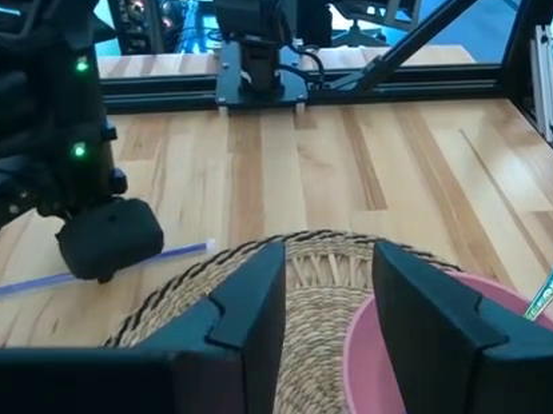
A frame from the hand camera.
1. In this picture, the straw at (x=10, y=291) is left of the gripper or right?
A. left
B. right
A. left
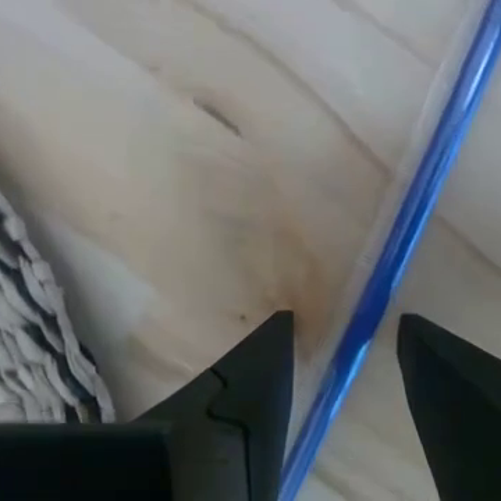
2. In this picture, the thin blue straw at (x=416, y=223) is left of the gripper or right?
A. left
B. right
B. right
